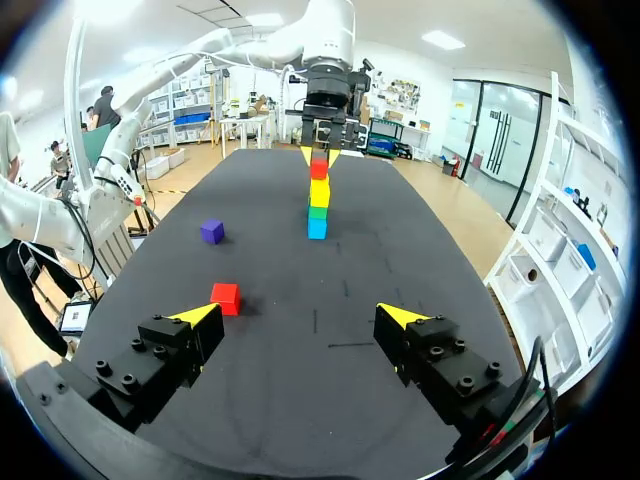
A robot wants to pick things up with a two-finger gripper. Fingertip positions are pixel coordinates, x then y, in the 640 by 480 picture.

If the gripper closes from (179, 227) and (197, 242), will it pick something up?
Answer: No

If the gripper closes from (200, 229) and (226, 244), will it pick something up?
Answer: Yes

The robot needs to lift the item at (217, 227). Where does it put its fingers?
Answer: [[207, 247], [229, 228]]

